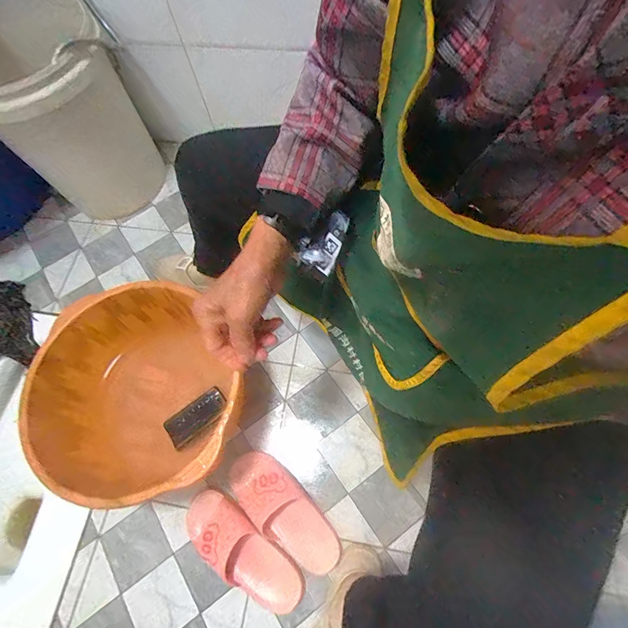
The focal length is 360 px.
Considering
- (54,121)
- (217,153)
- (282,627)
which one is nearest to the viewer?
(217,153)

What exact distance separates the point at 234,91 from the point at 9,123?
45.6cm

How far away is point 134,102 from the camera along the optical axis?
837 millimetres

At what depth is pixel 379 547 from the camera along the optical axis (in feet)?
2.04

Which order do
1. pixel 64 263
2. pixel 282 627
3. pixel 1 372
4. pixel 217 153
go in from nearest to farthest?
pixel 217 153 < pixel 282 627 < pixel 1 372 < pixel 64 263

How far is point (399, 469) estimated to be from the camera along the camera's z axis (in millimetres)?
505

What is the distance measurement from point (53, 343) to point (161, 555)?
1.406 ft

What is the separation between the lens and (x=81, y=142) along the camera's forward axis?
0.79m

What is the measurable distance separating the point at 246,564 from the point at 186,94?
118.4 centimetres

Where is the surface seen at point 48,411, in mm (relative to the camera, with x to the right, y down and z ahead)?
(-460, 170, 622)

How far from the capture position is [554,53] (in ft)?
0.39

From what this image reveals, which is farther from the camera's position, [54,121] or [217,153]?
[54,121]

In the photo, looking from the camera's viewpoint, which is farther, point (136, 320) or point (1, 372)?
point (1, 372)

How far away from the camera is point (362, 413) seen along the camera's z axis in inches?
28.24

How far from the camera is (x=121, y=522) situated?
0.67 metres

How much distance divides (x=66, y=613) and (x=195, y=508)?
0.28 meters

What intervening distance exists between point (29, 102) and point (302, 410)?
2.377 feet

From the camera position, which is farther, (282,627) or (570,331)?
(282,627)

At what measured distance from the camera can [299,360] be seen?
2.533 feet

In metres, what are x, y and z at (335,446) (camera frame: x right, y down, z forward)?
(0.041, 0.257, 0.700)

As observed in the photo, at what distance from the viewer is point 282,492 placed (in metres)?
0.63

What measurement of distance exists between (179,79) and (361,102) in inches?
36.94

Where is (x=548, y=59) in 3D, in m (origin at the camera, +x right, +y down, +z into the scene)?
(0.079, -0.086, 0.121)
